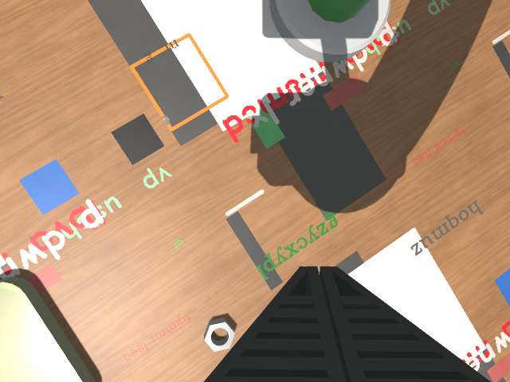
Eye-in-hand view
How far must I translate sideways so my jaws align with the tray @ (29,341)? Answer: 17.0 centimetres left
Which gripper-frame move puts the fingers right at the nut? Answer: 4.1 centimetres left, 15.9 centimetres down, 13.0 centimetres forward
How far are you from pixel (190,332)? Measure from the fingertips. Answer: ~21.4 centimetres
Are the gripper fingertips closer than 9 centimetres to pixel (296,231)? Reply YES or NO. Answer: NO
What's the lateral misalignment of pixel (274,189) relative to the jaws? Answer: 0.4 centimetres left
Homework: in the wrist camera image, how far above or below the gripper axis is the tray? Answer: 14.3 centimetres down
By how much should the gripper move forward to bring its tips level with the tray? Answer: ~11.4 centimetres
